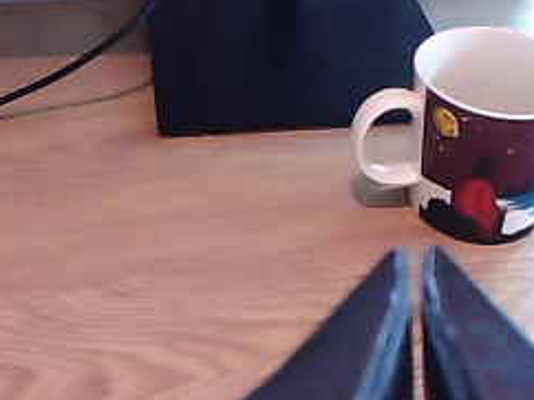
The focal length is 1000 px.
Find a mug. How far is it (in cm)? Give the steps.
Location: (462, 177)
Endpoints: (429, 221), (493, 29)
Size in pixels = sqrt((493 - 429)**2 + (221 - 29)**2) = 202 px
Real size ~ 10.1 cm
Distance from the camera = focal length * real size / size in pixels = 1000 * 10.1 / 202 = 50.0 cm
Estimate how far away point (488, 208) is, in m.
0.466
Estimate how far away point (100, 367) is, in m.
0.391
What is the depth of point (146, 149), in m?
0.515
